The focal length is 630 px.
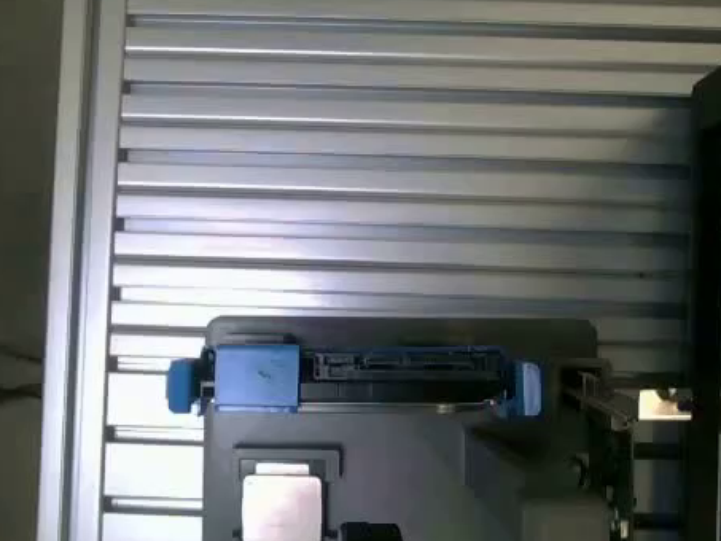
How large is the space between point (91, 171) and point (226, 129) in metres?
0.083

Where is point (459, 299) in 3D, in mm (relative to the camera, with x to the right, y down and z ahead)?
(55, 17, 356)

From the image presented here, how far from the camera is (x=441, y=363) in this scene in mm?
197

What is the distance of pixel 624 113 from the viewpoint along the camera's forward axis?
369 millimetres

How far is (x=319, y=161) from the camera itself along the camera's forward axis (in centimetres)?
36.0

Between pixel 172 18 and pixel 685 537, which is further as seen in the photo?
pixel 172 18

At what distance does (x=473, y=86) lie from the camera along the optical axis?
36.6 centimetres

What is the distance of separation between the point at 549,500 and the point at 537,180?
0.205m

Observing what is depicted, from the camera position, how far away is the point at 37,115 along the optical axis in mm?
1193

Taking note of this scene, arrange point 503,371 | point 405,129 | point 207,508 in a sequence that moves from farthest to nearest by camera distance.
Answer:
1. point 405,129
2. point 207,508
3. point 503,371

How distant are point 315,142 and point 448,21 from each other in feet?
0.338

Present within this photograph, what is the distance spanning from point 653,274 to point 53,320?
340mm

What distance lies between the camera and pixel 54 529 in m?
0.332

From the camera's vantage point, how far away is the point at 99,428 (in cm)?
33.8

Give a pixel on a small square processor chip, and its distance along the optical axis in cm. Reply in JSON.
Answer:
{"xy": [280, 511], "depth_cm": 31.8}

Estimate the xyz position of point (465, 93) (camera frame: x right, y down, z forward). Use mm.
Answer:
(59, -101, 366)

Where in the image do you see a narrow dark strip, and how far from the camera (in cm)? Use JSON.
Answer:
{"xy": [618, 470], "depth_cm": 27.7}

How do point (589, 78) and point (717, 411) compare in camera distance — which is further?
point (589, 78)

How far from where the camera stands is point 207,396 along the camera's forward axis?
0.633 feet
